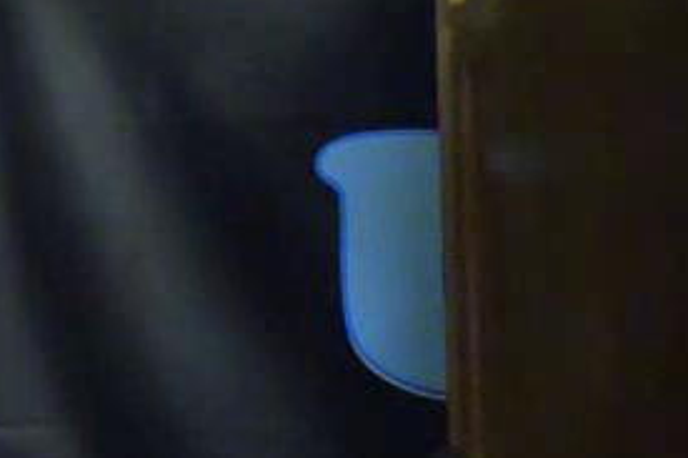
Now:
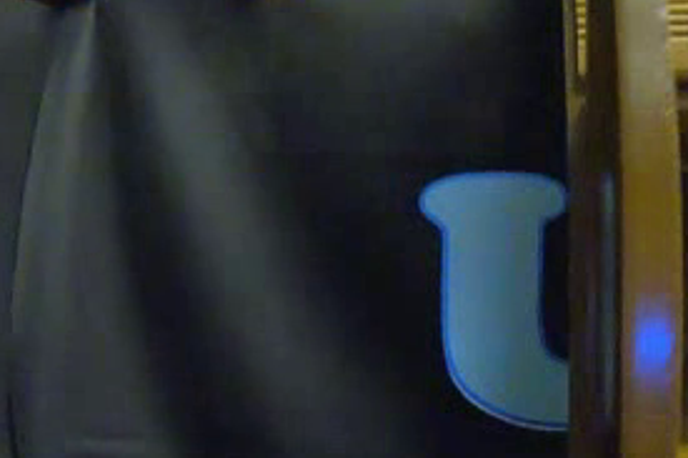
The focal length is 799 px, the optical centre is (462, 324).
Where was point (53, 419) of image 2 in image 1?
out of view
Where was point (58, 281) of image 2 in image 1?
out of view
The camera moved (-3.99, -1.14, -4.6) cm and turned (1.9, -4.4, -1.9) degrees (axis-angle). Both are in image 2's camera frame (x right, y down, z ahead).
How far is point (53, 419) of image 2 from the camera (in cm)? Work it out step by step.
Same point in image 1: out of view, so can't triangulate
Depth: about 86.7 cm
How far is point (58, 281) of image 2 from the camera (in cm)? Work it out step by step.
Same point in image 1: out of view, so can't triangulate
Depth: about 87.0 cm
